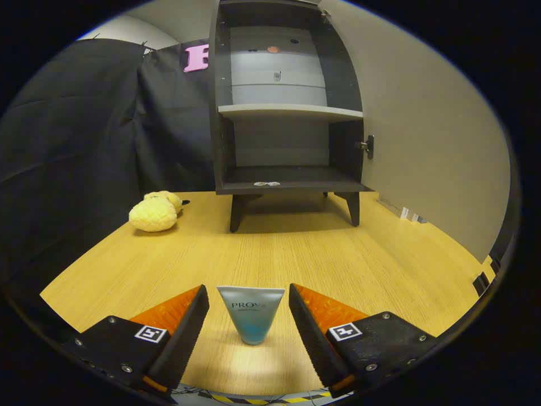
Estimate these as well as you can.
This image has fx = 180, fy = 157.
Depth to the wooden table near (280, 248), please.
about 362 mm

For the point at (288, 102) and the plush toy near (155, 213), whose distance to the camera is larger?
the point at (288, 102)

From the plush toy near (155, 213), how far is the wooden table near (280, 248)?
about 306 mm

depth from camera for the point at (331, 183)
about 411 mm

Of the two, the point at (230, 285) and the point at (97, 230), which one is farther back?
the point at (97, 230)

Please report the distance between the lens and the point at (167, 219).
about 390 mm

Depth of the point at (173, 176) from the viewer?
about 795 mm

